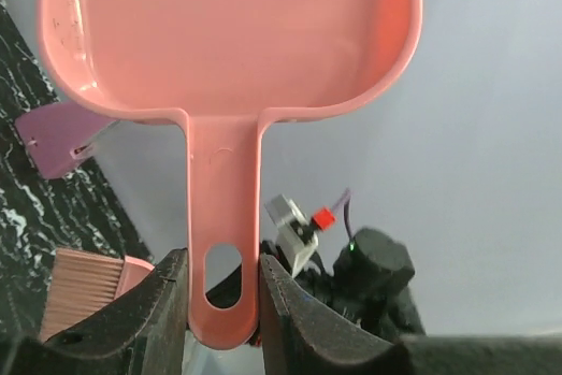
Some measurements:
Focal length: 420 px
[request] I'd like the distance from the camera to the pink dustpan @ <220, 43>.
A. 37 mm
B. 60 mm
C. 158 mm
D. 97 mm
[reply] C
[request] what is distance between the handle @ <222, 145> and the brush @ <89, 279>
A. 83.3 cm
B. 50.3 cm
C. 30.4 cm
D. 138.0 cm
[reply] C
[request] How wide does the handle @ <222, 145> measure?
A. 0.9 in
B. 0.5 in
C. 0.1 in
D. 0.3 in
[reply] A
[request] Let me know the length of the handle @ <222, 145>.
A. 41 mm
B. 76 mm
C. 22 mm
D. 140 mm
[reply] B
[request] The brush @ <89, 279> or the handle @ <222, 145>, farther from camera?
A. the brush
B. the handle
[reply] A
